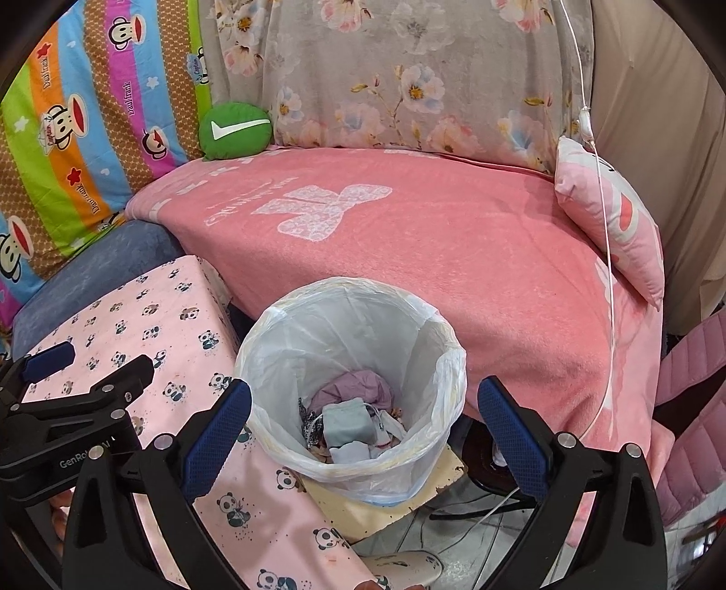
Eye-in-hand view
how far away is point (238, 170) from the camera in this shot
Reply in plain English.
Answer:
Depth: 81.3 cm.
Please identify which of point (502, 223) and point (159, 136) is nearest the camera. Reply in plain English.
Answer:
Going with point (502, 223).
Quick check: how far is point (468, 153) from point (502, 223)? Reply in plain English.
Answer:
46.4 cm
Any idea how far point (171, 163) is from point (238, 170)? Reply in plain English.
Answer:
Estimated: 43.7 cm.
From where the camera stands, is point (261, 131) or point (441, 140) closer? Reply in plain English.
Answer:
Point (441, 140), by the look of it.
How far from the camera would you say point (468, 153) is? Reply in plain English.
Answer:
It's 77.0 cm away.
Point (441, 140) to point (261, 131), how far? Reply in plain English.
Answer:
About 79.0 cm apart.
